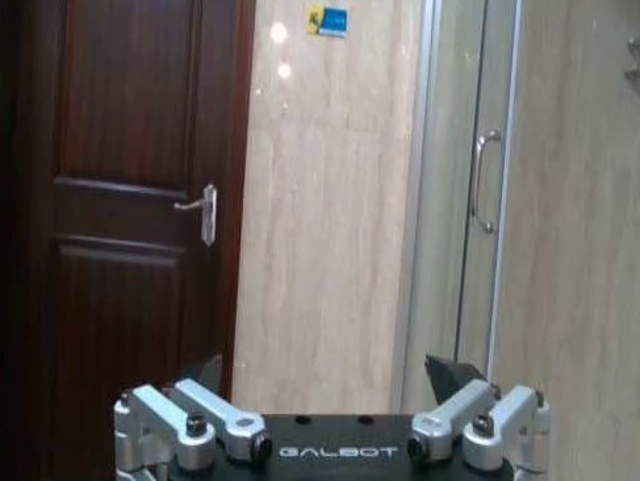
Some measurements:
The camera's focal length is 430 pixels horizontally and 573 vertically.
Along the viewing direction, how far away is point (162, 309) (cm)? 144.1 centimeters
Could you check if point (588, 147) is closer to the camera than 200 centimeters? Yes
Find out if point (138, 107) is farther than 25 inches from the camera Yes
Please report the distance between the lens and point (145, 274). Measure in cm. 142.9 centimeters
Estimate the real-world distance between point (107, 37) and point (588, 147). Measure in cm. 161.2 centimeters
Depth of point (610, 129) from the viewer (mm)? 1458 millimeters
